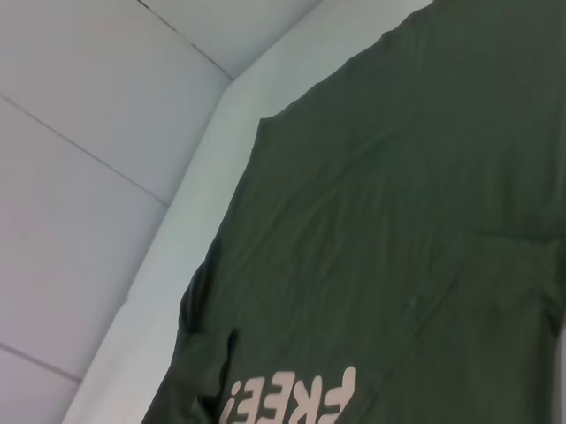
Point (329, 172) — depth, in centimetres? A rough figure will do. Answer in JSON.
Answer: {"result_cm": 61}
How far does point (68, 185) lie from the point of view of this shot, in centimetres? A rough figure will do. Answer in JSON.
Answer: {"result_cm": 101}
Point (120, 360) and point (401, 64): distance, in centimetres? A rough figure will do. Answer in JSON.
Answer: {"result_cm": 59}
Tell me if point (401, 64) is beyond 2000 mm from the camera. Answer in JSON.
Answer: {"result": false}
